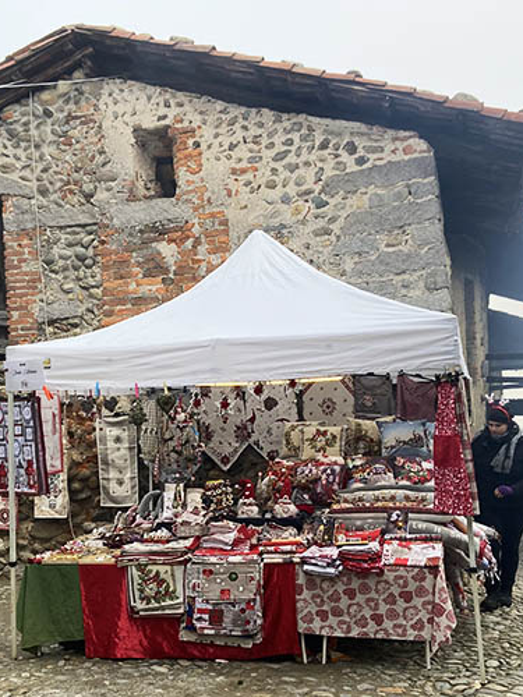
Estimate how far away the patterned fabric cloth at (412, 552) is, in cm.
448.8
